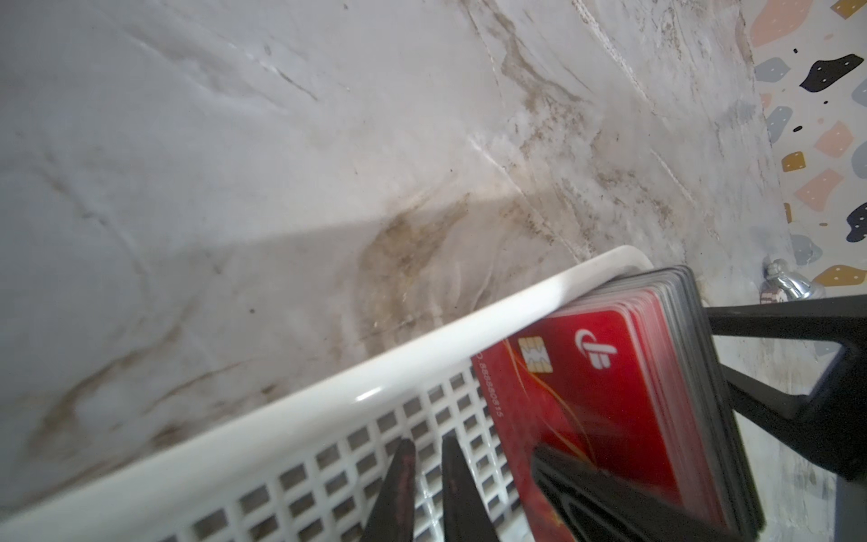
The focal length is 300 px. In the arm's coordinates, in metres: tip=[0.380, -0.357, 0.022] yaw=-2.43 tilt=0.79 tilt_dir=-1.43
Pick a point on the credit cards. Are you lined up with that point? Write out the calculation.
Credit cards: pixel (610, 399)
Going straight down, the gripper lands at: (415, 454)
Error right in the image ≈ 0.033 m
Error up in the image ≈ 0.020 m
Image right, in the arm's axes = (cos(yaw), sin(yaw)) = (cos(-2.43), sin(-2.43)) = (-0.757, -0.653)
Image up, in the arm's axes = (-sin(yaw), cos(yaw)) = (0.653, -0.757)
Move = error right × image right + error up × image up = 0.033 × (-0.757, -0.653) + 0.020 × (0.653, -0.757) = (-0.012, -0.037) m
New position = tip + move = (0.380, -0.357) + (-0.012, -0.037) = (0.368, -0.394) m
Distance to move = √((-0.012)² + (-0.037)²) = 0.039 m
Lined up (within 0.02 m)? 0.039 ≥ 0.02, so no
